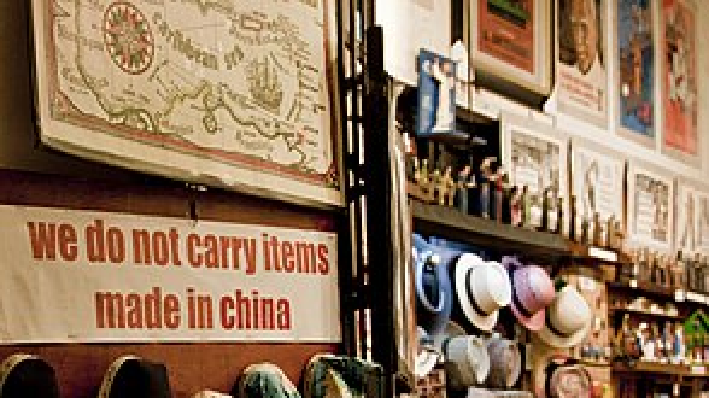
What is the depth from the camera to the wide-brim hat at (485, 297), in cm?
496.9
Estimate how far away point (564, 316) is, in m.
5.637
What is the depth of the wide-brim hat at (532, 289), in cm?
542.6
